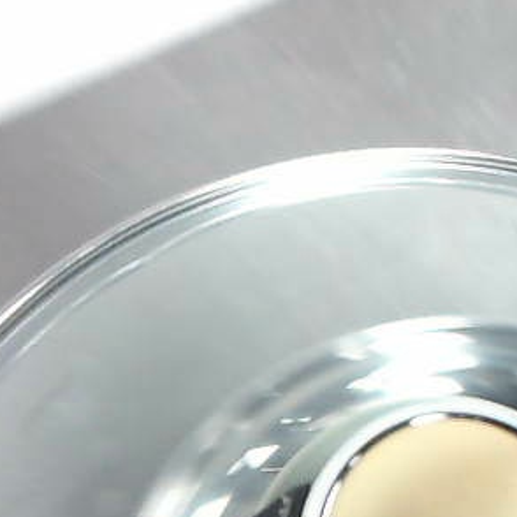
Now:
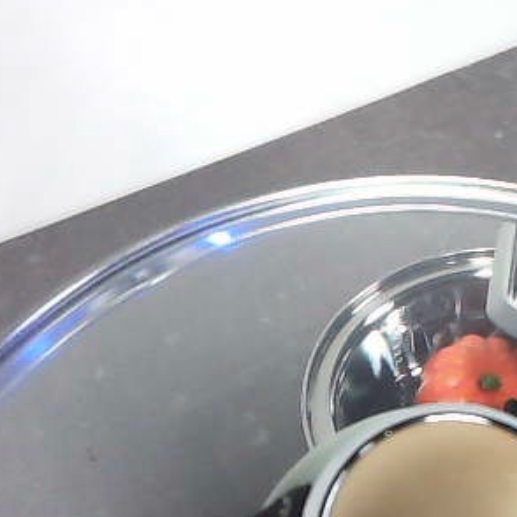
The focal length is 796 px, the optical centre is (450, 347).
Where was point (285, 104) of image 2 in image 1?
[72, 34]
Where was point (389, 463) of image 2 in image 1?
moved
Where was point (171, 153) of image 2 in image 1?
out of view
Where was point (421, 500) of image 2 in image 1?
moved
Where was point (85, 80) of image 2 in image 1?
out of view
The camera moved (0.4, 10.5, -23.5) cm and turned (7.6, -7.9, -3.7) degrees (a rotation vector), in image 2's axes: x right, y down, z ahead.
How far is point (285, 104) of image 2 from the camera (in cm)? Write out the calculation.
Same point in image 1: (72, 34)
Lens distortion: small
With the camera's turn undone = (72, 34) rotated by (-7.6, 7.9, 3.7) degrees = (227, 145)
Shift in x = 227 - 285 = -58 px
Pixels from centre = 227 - 450 = -223 px
Depth = (focal length * move right - pixels from centre * move ahead) / shift = (796 * 0.4 - (-223) * (-23.5)) / (-58) = (318.4 - 5240.5) / (-58) = -4922.1 / (-58) = 84.9 cm
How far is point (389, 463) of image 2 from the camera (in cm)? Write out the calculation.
Same point in image 1: it moved, so can't triangulate
Depth by eye ≈ 11.2 cm
